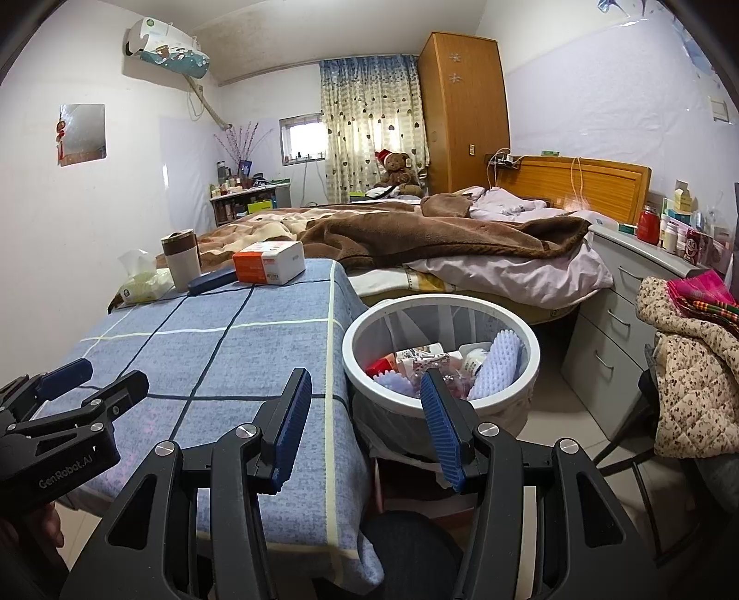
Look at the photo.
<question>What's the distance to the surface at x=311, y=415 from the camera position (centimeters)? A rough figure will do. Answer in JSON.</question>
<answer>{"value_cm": 24}</answer>
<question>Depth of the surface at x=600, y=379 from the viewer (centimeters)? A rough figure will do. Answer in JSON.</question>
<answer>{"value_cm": 64}</answer>
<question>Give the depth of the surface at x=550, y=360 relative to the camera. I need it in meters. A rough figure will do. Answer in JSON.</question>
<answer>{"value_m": 0.96}</answer>
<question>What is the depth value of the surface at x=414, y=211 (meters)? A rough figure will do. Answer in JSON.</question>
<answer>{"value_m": 1.60}</answer>
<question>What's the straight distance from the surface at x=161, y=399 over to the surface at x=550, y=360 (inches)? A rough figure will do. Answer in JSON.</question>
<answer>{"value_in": 48}</answer>
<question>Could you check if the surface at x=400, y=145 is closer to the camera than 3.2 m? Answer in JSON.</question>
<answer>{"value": true}</answer>
